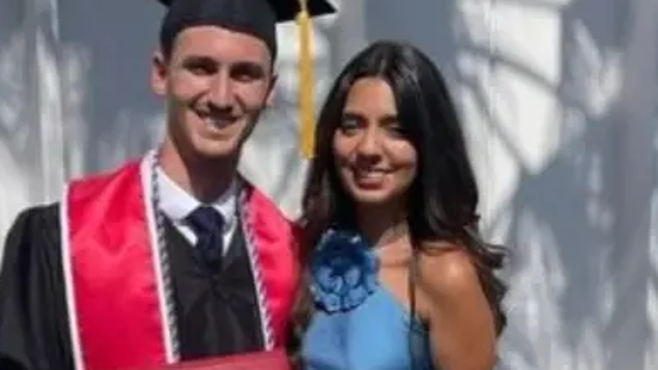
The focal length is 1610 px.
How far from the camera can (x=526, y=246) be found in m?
5.91

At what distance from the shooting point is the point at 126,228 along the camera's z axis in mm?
2625

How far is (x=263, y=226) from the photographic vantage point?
2731mm

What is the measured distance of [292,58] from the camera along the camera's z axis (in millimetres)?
5339

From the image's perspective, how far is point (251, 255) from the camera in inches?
106

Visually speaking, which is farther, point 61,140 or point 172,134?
point 61,140

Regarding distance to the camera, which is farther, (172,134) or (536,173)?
(536,173)

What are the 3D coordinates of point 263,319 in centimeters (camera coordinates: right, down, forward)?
(-11, 22, 266)

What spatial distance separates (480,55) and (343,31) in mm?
605

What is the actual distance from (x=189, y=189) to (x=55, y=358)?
350 millimetres

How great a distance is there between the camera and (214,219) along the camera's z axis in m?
2.63

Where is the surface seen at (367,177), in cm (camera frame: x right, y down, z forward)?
(6, -1, 269)

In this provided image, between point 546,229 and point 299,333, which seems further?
point 546,229

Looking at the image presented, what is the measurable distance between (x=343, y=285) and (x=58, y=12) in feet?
8.91

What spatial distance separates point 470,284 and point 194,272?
462 mm

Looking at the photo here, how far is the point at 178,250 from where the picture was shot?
8.63ft

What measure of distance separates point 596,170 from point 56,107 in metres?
2.05

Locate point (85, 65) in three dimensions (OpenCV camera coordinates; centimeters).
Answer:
(-79, -39, 521)

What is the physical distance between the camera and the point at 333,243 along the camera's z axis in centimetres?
277

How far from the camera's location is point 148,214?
103 inches

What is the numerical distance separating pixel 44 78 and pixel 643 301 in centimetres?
231
